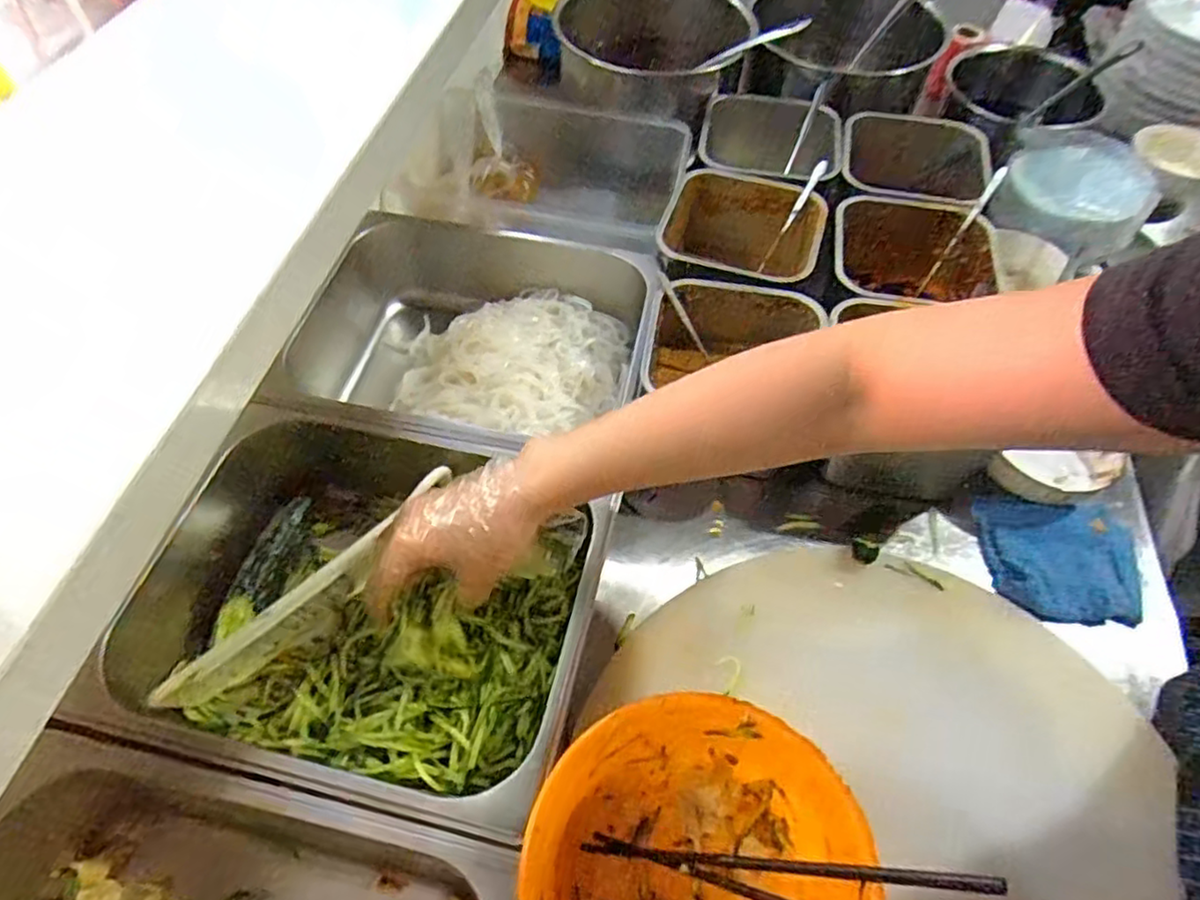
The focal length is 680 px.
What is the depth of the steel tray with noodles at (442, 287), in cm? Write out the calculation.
Opposite edges: (294, 330), (637, 387)
Physical size ≈ 34.4 cm
Apparent size = √((637 - 294)² + (387 - 330)²) = 348 px
Depth = focal length × physical size / apparent size = 680 × 34.4 / 348 = 67.2 cm
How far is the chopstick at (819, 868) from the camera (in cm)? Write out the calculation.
Opposite edges: (580, 844), (1006, 889)
Physical size ≈ 24.1 cm
Apparent size = √((1006 - 580)² + (889 - 844)²) = 428 px
Depth = focal length × physical size / apparent size = 680 × 24.1 / 428 = 38.3 cm
